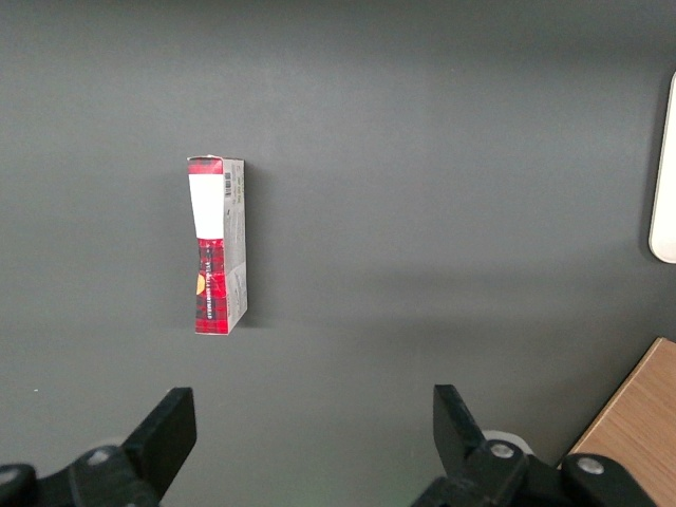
How far into the scene is point (43, 198), counting from the camera? Round it. Tell me briefly.
Close to 0.53m.
How far into the scene is point (549, 223), counting from the camera? Round it. Tell me briefly.
Close to 0.54m.
How far into the scene is point (276, 184), counting from the camera? Round it. Tell me briefly.
Close to 0.53m.
How far into the scene is point (428, 406), counting from the camera? Round it. Tell me briefly.
Close to 0.63m.
